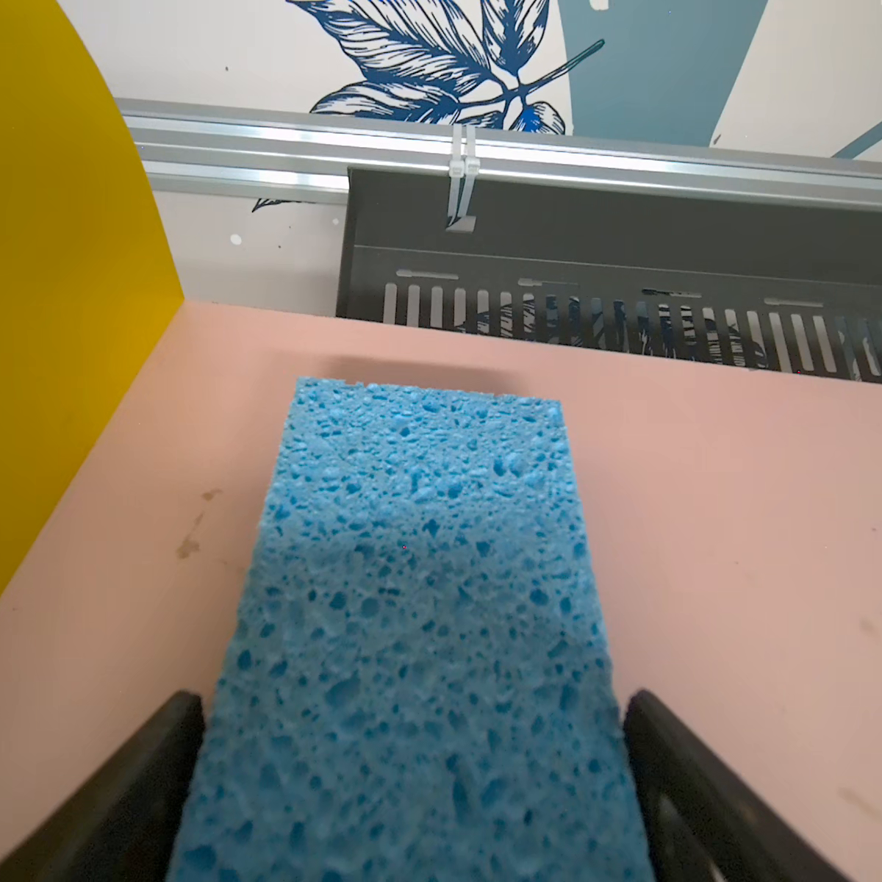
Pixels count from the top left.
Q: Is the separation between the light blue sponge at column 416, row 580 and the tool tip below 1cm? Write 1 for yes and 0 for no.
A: 0
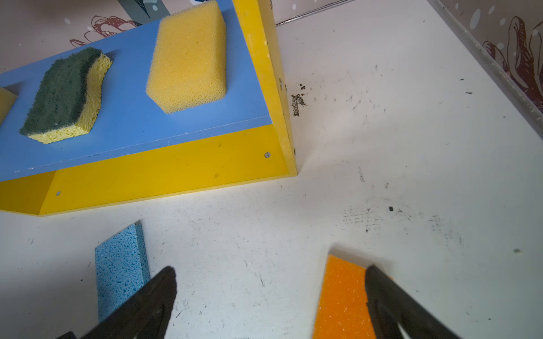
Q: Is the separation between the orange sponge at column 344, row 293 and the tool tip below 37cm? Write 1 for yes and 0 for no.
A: 1
